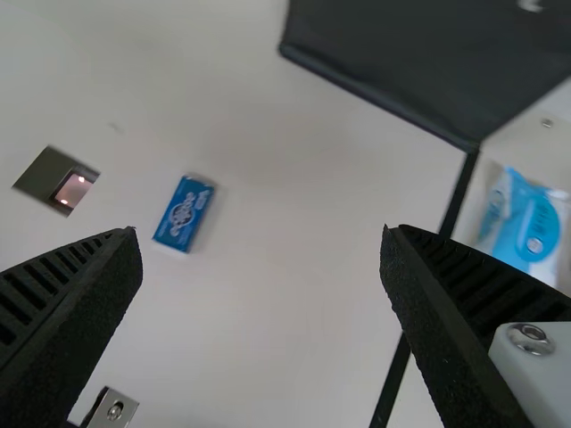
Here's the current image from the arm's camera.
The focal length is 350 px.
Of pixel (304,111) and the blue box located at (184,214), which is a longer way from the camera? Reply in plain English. As for pixel (304,111) and the blue box located at (184,214), the farther away is pixel (304,111).
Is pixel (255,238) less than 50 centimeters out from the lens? yes
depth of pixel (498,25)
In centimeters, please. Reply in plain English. The depth of pixel (498,25) is 31.3 centimeters.
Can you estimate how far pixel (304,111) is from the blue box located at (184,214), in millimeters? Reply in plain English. The estimated distance from pixel (304,111) to the blue box located at (184,214) is 202 millimeters.
